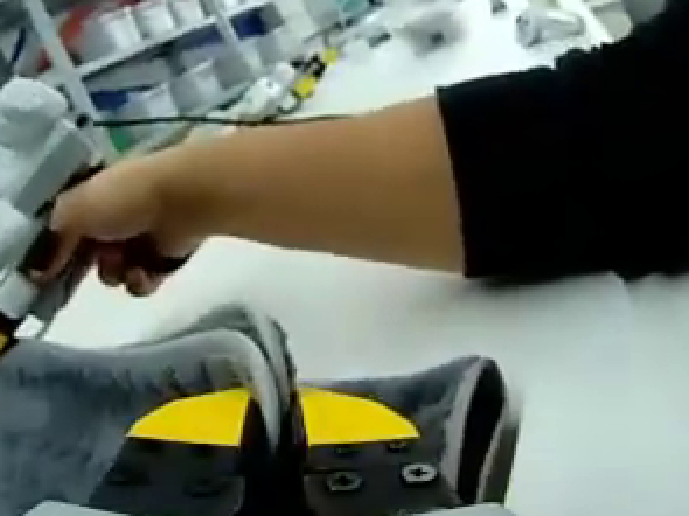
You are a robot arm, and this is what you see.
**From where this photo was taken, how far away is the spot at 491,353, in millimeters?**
The depth is 227 mm.

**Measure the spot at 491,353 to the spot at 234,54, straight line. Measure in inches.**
142.8 in

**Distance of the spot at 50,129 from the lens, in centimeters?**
I'd say 25.5 cm.

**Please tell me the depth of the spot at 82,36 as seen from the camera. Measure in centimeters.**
Roughly 251.8 cm from the viewpoint.

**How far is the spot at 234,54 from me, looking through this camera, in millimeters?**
About 3392 mm.

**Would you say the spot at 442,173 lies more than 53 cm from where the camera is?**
nope

